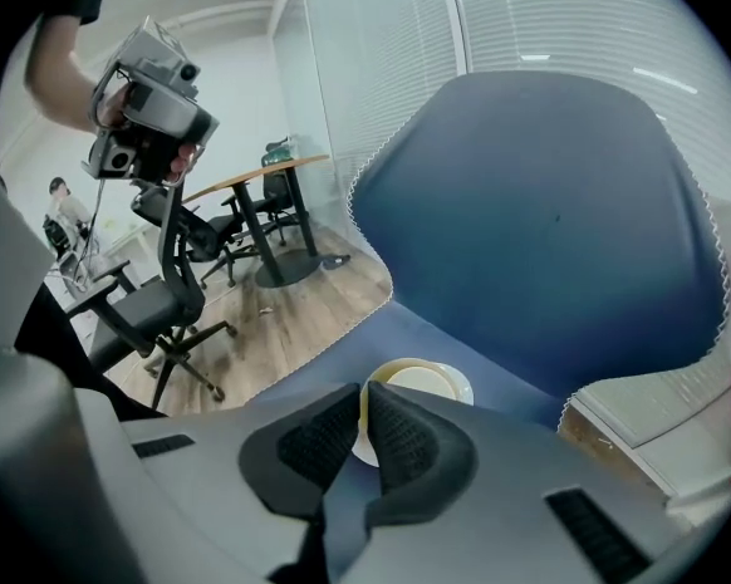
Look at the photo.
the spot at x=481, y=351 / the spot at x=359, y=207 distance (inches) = 12.0
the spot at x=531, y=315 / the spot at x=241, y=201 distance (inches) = 53.2
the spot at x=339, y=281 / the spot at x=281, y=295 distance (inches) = 16.2
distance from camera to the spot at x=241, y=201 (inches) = 38.0
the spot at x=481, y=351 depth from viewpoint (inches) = 11.1
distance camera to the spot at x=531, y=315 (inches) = 7.7
